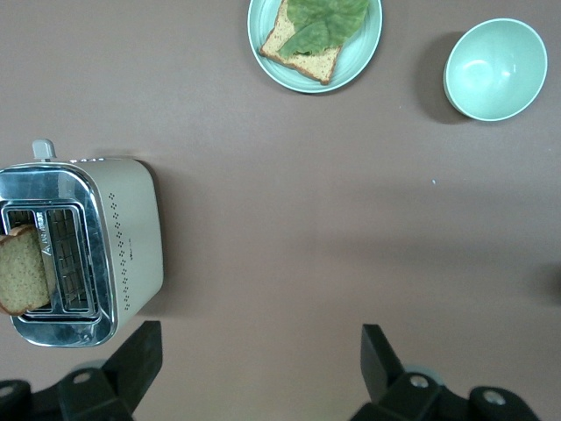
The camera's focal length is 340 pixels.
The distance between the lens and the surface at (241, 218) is 23.3 in.
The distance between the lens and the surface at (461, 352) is 24.1 in.
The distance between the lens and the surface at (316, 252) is 23.4 in.
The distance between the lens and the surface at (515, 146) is 21.1 in.
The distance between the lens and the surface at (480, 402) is 3.8 in.
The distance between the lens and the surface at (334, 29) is 19.5 in.
